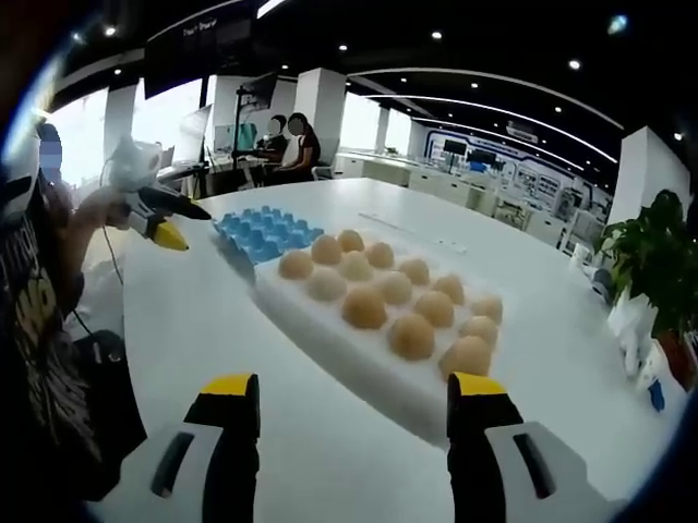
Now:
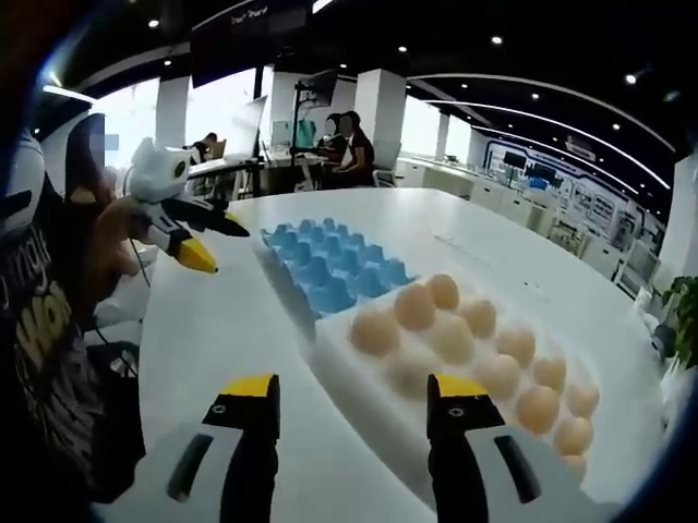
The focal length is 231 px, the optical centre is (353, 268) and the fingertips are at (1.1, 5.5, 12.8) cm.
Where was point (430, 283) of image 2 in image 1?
[367, 250]
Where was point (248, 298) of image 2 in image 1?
[210, 281]
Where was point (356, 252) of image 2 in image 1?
[301, 235]
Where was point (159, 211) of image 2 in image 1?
[137, 199]
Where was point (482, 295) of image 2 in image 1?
[415, 255]
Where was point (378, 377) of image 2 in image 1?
[329, 317]
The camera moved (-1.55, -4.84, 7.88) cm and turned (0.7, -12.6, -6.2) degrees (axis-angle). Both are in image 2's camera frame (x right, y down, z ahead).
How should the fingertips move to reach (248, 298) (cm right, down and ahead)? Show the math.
In image 1: (210, 281)
Lens distortion: too large to triangulate
Depth ≈ 25.7 cm
Right of the camera ≈ -12.7 cm
Down from the camera ≈ 3.5 cm
Offset = (right, down, depth) − fingertips = (-12.7, 3.5, 25.7) − (1.1, 5.5, 12.8) = (-13.8, -2.0, 12.9) cm
Between the fingers? no
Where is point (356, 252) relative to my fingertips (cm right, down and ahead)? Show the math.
In image 1: (301, 235)
Lens distortion: too large to triangulate
Depth ≈ 30.7 cm
Right of the camera = (x − centre x) × depth ÷ focal length = (356 − 353) × 30.7 ÷ 231 = 0.4 cm
Down from the camera = (y − centre y) × depth ÷ focal length = (252 − 268) × 30.7 ÷ 231 = -2.1 cm
Offset = (right, down, depth) − fingertips = (0.4, -2.1, 30.7) − (1.1, 5.5, 12.8) = (-0.7, -7.6, 17.9) cm
Between the fingers? no
